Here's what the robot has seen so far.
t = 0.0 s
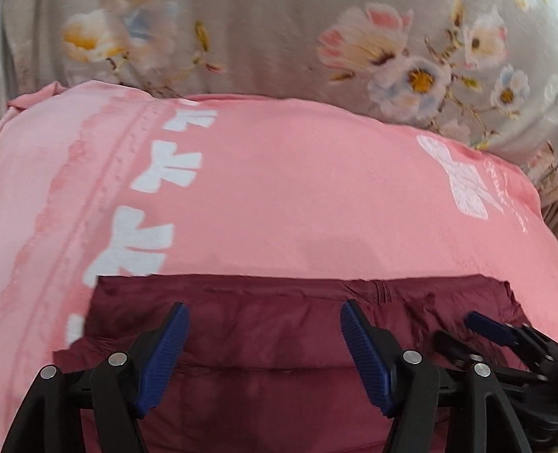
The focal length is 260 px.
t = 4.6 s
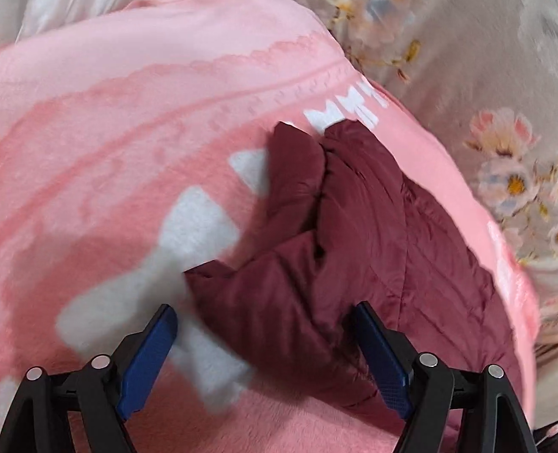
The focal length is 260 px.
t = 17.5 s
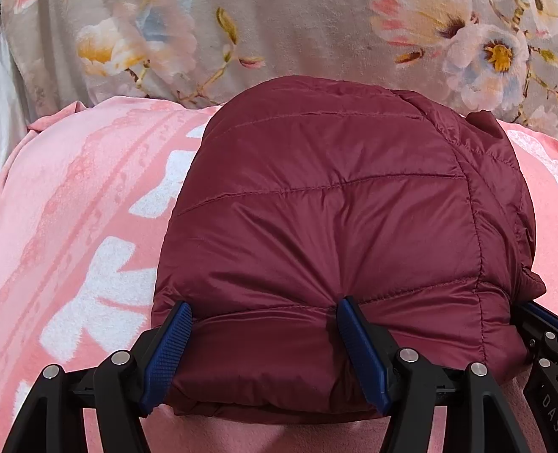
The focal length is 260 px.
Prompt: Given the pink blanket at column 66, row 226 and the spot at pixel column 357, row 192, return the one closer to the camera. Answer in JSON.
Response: {"estimate": "spot at pixel column 357, row 192"}

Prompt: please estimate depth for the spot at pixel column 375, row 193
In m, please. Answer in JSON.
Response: {"estimate_m": 0.120}

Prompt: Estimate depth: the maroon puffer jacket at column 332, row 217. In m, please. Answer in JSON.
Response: {"estimate_m": 0.120}

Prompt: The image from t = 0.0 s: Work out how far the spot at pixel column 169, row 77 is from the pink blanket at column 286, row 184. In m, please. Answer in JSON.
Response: {"estimate_m": 0.365}

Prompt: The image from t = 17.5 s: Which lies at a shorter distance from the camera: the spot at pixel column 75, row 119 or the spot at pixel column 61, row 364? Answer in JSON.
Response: {"estimate": "spot at pixel column 61, row 364"}

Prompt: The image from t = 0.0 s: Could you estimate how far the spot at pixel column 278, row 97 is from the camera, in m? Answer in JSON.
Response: {"estimate_m": 0.528}

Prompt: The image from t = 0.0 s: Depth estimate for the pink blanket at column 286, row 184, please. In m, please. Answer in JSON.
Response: {"estimate_m": 0.377}

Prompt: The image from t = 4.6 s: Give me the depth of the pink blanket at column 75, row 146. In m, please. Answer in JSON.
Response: {"estimate_m": 0.148}

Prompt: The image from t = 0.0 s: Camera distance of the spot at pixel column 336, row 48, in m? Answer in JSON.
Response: {"estimate_m": 0.411}

